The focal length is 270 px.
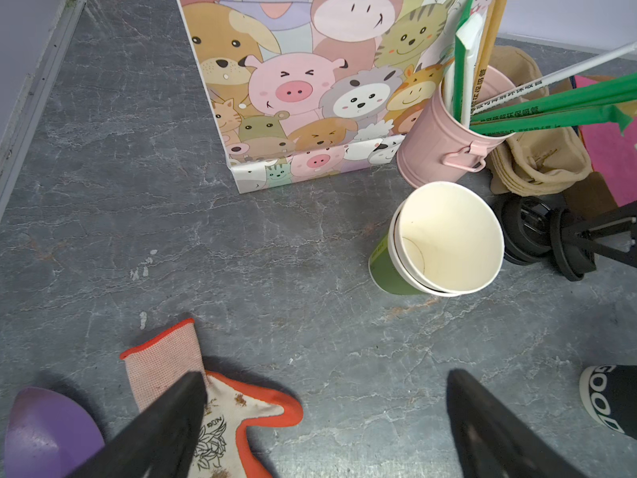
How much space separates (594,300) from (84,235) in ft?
2.087

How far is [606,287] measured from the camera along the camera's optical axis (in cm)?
36.4

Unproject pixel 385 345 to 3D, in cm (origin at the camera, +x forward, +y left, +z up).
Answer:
(30.7, -7.7, -11.3)

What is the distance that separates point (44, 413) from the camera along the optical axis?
0.241 meters

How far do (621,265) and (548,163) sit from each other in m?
0.179

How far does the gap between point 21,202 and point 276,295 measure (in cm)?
30.3

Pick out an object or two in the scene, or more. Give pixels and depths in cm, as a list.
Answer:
- orange-and-white glove [260, 410]: 25.5 cm

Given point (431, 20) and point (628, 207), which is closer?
point (431, 20)

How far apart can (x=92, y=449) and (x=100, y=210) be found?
8.80 inches

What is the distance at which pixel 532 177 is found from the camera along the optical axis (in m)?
0.311

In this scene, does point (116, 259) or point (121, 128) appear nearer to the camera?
point (116, 259)

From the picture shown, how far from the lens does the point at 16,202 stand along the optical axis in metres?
0.300

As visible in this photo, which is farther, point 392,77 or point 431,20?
point 392,77

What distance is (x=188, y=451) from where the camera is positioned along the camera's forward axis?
8.6cm

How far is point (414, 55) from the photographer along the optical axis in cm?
19.9

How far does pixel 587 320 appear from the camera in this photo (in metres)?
0.347

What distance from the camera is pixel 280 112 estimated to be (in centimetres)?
21.4

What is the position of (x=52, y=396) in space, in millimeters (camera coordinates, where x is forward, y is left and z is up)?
(244, 241, -133)
